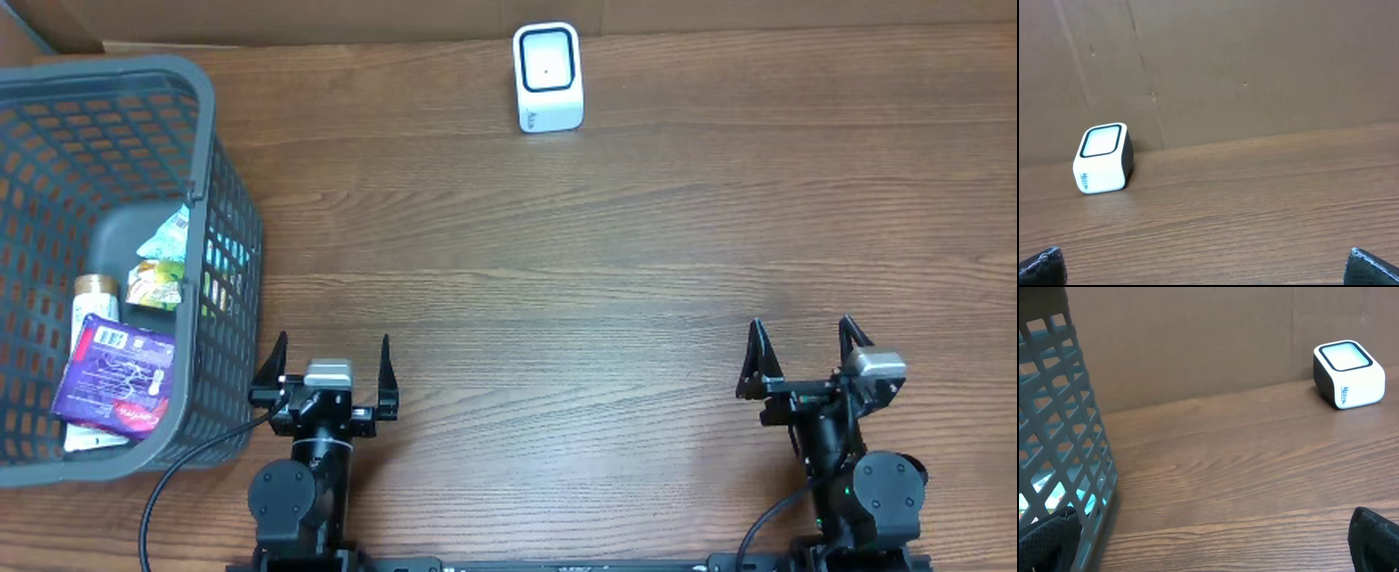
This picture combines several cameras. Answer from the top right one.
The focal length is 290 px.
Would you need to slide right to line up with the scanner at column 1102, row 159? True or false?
False

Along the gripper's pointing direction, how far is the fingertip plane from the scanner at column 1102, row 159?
Estimated 38.6 cm.

